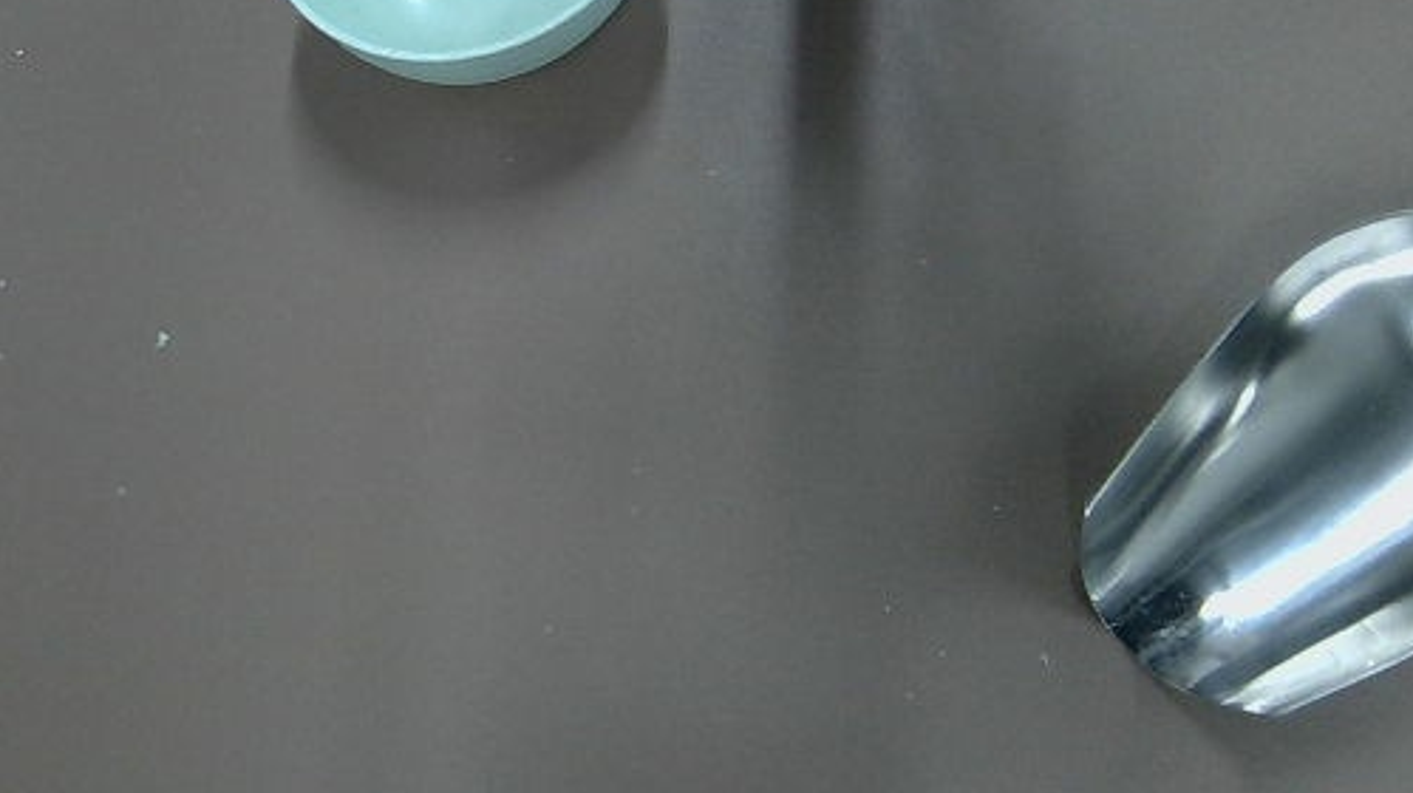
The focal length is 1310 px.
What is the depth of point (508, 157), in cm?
44.7
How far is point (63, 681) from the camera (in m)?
0.419
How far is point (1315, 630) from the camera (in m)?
0.334
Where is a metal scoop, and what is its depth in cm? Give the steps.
Position in the image: (1284, 502)
Edge pixels: (1251, 304), (1251, 712)
Span in pixels = 712 - 304 = 408 px
Real span ~ 10.6 cm
Depth = focal length * real span / span in pixels = 1310 * 10.6 / 408 = 34.0 cm
